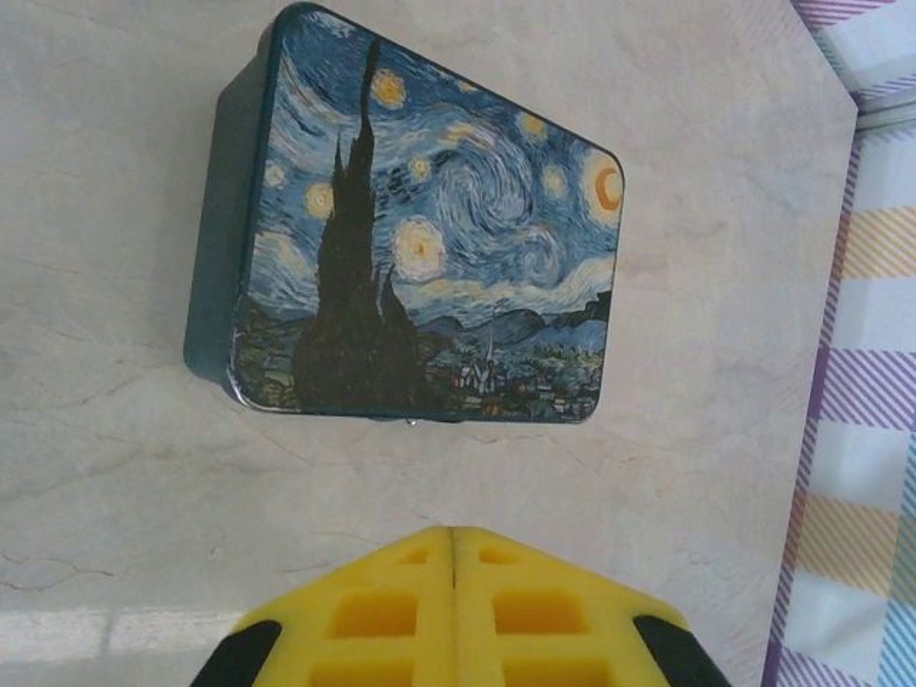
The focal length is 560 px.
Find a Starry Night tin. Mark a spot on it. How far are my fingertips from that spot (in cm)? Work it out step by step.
Where the fingertips would meet: at (454, 558), depth ~ 9.3 cm
Starry Night tin: at (408, 239), depth ~ 19.9 cm
Forward = object depth - fingertip depth = 19.9 - 9.3 = 10.6 cm
Right of the fingertips ~ -1.5 cm
Down from the fingertips ~ -7.2 cm
Total distance = sqrt(forward**2 + right**2 + down**2) = sqrt(10.6**2 + (-1.5)**2 + (-7.2)**2) = 12.9 cm
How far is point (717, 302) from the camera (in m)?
0.48
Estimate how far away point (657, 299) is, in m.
0.42
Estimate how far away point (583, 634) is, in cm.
6.1
